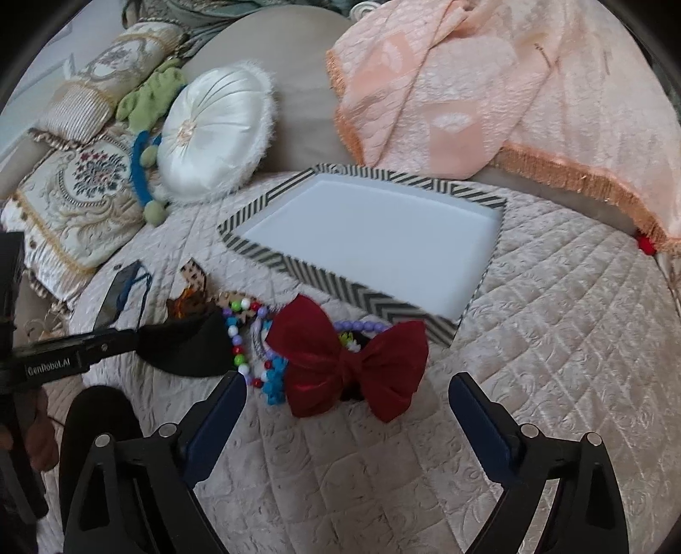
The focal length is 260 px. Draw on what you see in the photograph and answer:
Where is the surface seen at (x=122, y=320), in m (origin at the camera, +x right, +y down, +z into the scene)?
(-0.330, 0.027, 0.292)

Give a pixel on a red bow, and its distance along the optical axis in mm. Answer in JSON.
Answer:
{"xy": [353, 362], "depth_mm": 165}

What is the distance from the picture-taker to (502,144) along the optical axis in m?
0.309

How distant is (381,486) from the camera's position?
0.448 feet

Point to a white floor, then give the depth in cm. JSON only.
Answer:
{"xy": [361, 238], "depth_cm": 30.9}

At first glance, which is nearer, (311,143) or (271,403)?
(271,403)

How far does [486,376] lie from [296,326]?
148mm

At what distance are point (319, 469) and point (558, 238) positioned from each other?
39.3 centimetres

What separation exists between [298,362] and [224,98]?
569mm

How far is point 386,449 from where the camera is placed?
153 mm

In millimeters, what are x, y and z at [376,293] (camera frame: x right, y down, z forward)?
(26, -7, 201)

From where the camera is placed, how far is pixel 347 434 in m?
0.165

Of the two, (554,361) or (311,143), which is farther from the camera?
(311,143)

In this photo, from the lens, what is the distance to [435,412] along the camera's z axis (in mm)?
165

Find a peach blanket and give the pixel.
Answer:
[490,94]

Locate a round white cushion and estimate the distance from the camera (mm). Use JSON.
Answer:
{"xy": [217, 132], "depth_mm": 420}

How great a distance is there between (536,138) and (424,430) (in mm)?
445

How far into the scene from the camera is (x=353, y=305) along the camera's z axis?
23.9 centimetres

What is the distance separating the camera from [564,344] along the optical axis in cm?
17.5

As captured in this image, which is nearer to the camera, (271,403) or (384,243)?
(271,403)

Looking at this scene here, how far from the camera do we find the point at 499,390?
16.5 centimetres
